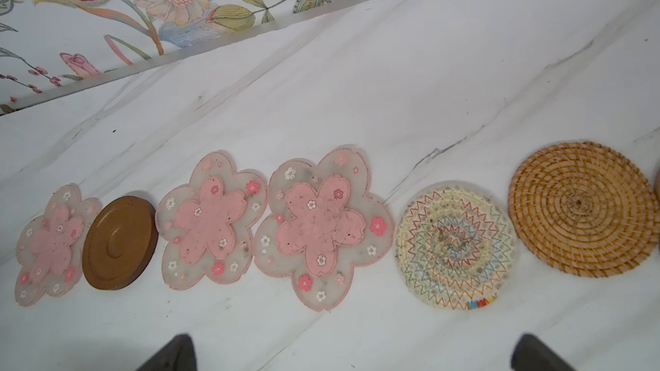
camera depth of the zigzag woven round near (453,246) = 28.8 centimeters
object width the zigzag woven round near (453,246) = 10.2 centimeters
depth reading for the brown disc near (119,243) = 40.4 centimeters
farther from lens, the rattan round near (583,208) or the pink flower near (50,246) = the pink flower
